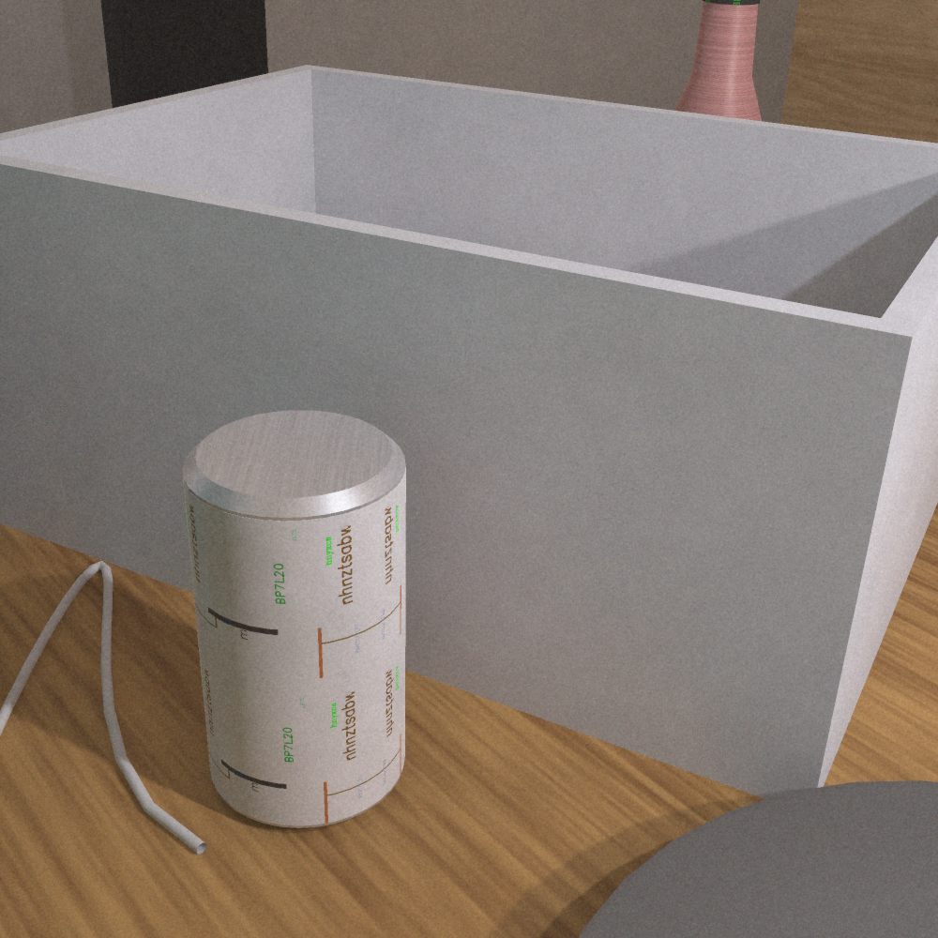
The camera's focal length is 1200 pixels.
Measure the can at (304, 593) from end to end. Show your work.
Real span ≈ 13.2 cm
Endpoints: (288, 411), (326, 825)
Span in pixels = √((326 - 288)² + (825 - 411)²) = 416 px
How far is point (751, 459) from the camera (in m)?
0.36
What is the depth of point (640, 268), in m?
0.62
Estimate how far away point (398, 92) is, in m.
0.65
